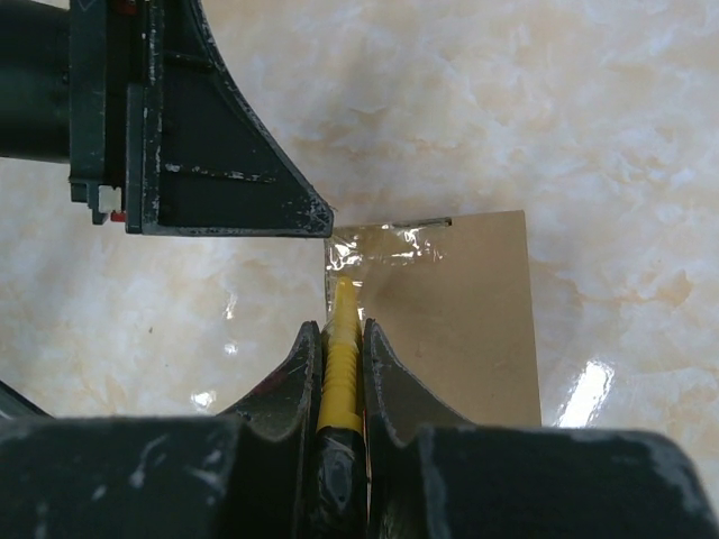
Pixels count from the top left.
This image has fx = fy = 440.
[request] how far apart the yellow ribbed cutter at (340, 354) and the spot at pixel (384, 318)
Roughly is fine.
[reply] 10 cm.
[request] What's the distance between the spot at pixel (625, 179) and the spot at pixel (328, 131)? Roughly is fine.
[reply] 19 cm.
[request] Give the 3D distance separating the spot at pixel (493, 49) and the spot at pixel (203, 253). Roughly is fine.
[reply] 24 cm.
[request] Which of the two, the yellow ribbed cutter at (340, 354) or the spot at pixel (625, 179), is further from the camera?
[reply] The spot at pixel (625, 179).
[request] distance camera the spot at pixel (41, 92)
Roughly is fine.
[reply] 14 cm.
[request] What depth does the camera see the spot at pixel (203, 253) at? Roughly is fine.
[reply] 32 cm.
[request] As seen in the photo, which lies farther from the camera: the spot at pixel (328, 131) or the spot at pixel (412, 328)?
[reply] The spot at pixel (328, 131).
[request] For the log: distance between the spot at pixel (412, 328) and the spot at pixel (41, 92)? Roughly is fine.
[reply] 18 cm.
